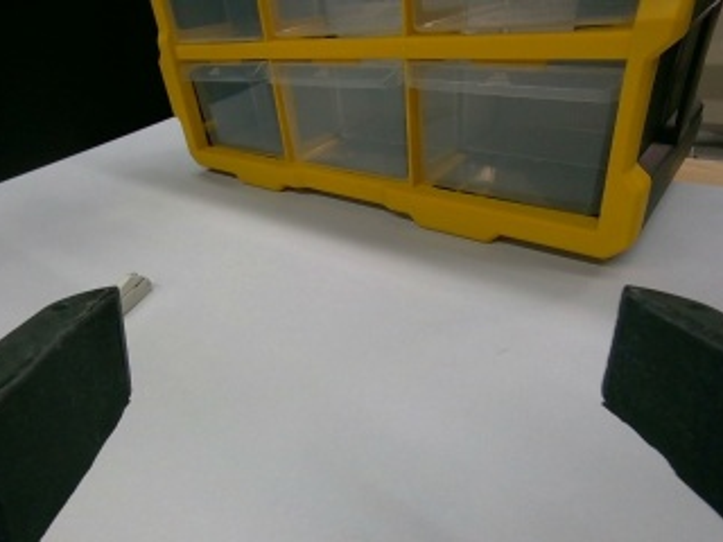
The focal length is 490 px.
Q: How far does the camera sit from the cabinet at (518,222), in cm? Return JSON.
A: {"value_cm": 29.3}
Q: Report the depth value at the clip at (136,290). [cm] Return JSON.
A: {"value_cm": 29.9}
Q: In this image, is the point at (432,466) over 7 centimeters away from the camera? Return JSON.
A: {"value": true}
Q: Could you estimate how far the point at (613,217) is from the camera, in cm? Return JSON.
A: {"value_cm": 25.9}
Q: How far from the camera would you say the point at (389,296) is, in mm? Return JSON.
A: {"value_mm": 278}
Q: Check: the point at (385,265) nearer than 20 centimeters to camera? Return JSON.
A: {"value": false}
